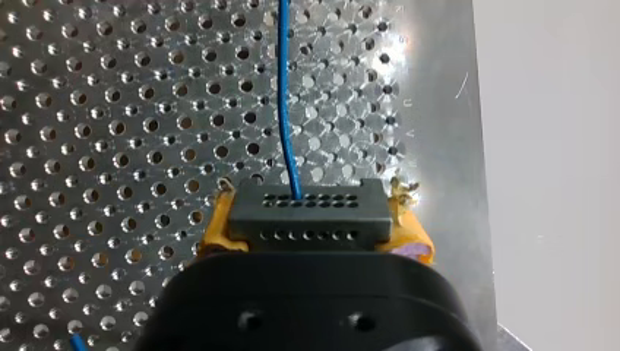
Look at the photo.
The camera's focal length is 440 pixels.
In this picture, how far from the camera is the point at 97,285 (inches)? No need to be exact.
Answer: 11
distance camera the point at 47,329
Measure in inches. No need to be exact.
Answer: 11
I want to know how far the point at 525,34 is from the camera. Measure in inches. No need to be exact.
Answer: 12
So how far away from us is the point at 75,89 in this picture (inches)? No need to be exact.
Answer: 10
Can you tell how far the point at 72,79 is from the camera (inches)? No need to be exact.
Answer: 10
The point at 97,285 is how far from the point at 525,34 (inches)? No need to be exact.
Answer: 13
The point at 556,66 — depth (inches)? No need to be exact.
Answer: 12
